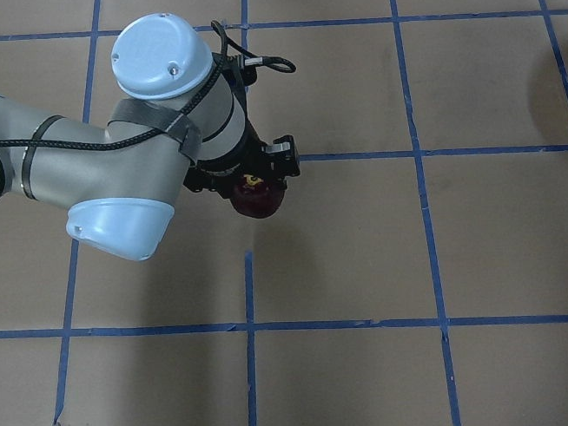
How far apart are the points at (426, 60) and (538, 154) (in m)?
0.213
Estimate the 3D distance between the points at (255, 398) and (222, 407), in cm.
4.2
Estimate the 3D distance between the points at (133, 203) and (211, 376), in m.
0.385
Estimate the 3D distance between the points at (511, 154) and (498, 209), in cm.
8.8
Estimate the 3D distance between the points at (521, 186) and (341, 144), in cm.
25.3
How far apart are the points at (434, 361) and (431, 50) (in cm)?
46.9
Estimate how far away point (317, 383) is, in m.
0.750
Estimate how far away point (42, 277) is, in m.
0.831
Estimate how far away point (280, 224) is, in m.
0.839
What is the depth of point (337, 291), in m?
0.799
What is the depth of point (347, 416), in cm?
73.7
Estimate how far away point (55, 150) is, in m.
0.480
